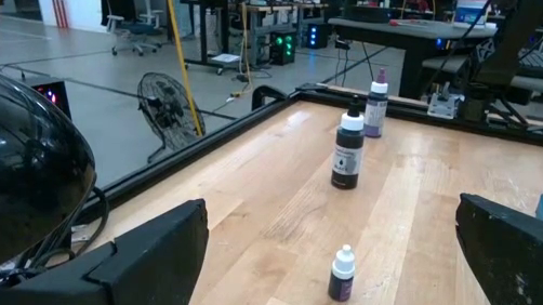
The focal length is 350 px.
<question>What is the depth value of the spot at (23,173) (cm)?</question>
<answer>About 19.2cm from the camera.</answer>
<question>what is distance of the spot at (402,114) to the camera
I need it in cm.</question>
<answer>I'd say 70.6cm.</answer>
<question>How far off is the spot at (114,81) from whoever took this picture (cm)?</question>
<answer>That's 330.8cm.</answer>
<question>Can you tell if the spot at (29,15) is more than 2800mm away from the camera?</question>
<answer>yes</answer>
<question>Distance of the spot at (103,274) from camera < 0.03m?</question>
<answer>no</answer>
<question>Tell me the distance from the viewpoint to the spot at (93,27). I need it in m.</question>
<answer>It's 4.938m away.</answer>
